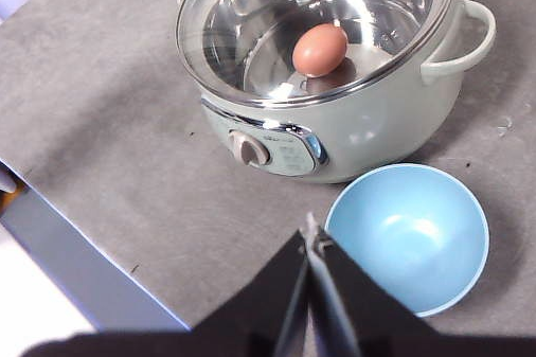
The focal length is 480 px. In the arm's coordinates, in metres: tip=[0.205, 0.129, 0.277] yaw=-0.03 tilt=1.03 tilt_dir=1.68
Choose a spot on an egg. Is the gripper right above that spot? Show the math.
Egg: at (320, 49)
Spot straight below the gripper: below the image
Offset right in the image: about -0.030 m
Offset up in the image: about 0.276 m
Image right, in the arm's axes = (cos(yaw), sin(yaw)) = (cos(-0.03), sin(-0.03)) = (1.000, -0.030)
Image up, in the arm's axes = (-sin(yaw), cos(yaw)) = (0.030, 1.000)
Move = offset right * image right + offset up * image up = -0.030 * (1.000, -0.030) + 0.276 * (0.030, 1.000) = (-0.022, 0.277) m
New position = tip + move = (0.205, 0.129) + (-0.022, 0.277) = (0.183, 0.406) m
Length of the move = sqrt((-0.022)^2 + 0.277^2) = 0.278 m
Lined up (within 0.02 m)? 0.278 >= 0.02, so no
